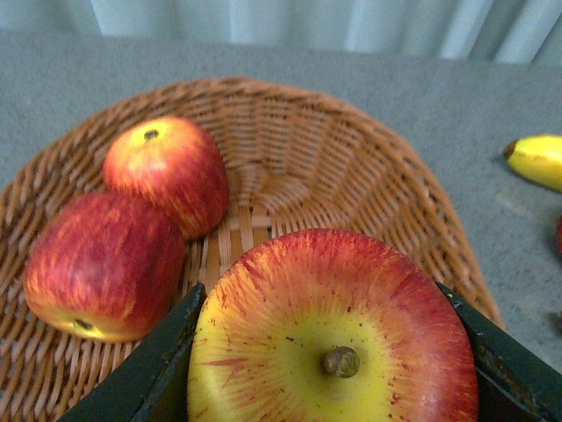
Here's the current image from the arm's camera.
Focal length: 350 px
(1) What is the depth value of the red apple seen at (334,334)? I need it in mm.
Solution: 74
